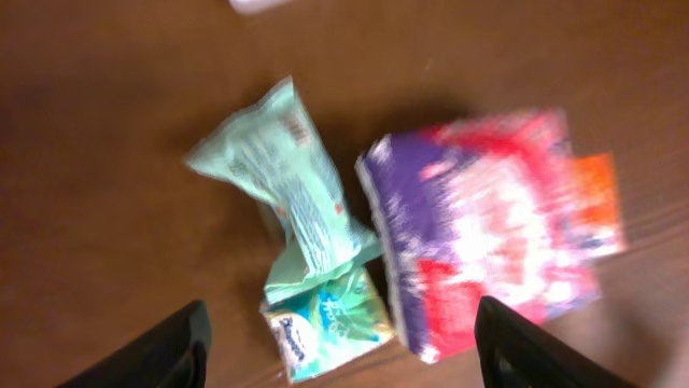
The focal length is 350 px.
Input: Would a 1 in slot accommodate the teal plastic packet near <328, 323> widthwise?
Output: no
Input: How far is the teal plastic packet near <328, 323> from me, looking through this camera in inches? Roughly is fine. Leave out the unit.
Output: 8
